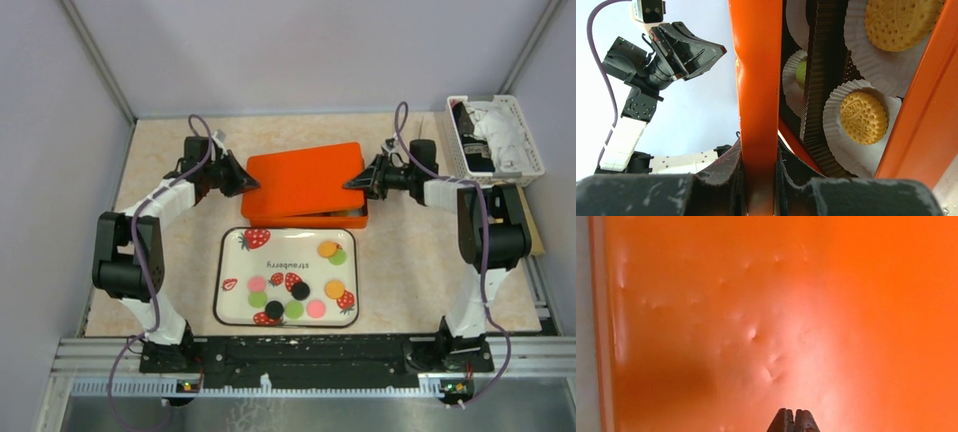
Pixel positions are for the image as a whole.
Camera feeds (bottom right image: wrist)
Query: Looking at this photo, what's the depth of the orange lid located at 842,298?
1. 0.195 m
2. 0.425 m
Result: 1
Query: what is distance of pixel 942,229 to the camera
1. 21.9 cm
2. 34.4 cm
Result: 1
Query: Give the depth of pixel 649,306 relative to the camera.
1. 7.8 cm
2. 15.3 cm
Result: 2
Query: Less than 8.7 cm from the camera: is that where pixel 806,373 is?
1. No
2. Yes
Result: 1
